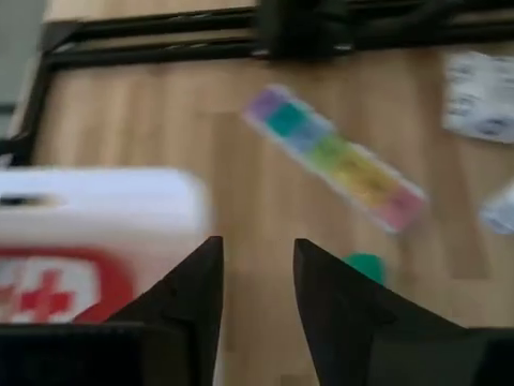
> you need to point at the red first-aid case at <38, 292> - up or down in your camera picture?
down
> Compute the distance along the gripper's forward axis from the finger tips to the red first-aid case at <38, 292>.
16.1 centimeters
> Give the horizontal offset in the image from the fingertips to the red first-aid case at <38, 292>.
18.2 centimeters to the left
